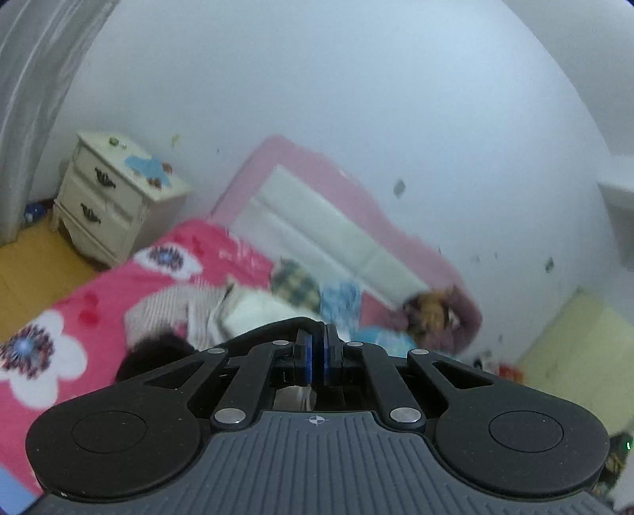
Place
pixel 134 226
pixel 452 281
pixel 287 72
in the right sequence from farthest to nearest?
pixel 452 281 > pixel 287 72 > pixel 134 226

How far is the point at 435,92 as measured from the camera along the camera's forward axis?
1.245 meters

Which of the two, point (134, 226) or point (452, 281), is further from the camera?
point (452, 281)

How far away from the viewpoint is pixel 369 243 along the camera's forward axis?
1.400 metres

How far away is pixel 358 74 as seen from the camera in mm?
1221

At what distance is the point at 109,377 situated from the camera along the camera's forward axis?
43.3 cm

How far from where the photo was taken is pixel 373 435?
2.22 inches

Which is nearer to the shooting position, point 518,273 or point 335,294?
point 335,294

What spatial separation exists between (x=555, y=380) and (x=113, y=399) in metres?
2.039

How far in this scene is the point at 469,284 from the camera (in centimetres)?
151.9

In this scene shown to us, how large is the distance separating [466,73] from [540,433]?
1728 millimetres

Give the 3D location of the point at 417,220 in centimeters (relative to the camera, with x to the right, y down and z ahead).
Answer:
(50.5, -20.6, 142.8)

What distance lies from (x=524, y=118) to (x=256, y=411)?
189.7 cm

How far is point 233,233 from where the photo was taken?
1.363m

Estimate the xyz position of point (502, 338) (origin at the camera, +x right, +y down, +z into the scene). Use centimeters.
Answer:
(121.1, 50.7, 162.3)

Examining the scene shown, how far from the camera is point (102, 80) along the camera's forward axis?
0.854 meters

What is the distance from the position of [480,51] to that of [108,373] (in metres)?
2.043

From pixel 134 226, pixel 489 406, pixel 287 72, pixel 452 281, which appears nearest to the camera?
pixel 489 406

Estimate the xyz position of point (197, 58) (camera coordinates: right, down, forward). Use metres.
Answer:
(-0.617, -1.039, 1.170)

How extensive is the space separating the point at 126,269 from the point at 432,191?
1.360 meters

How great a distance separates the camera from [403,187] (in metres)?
1.388

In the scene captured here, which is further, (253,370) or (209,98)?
(209,98)

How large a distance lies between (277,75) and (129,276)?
1123mm
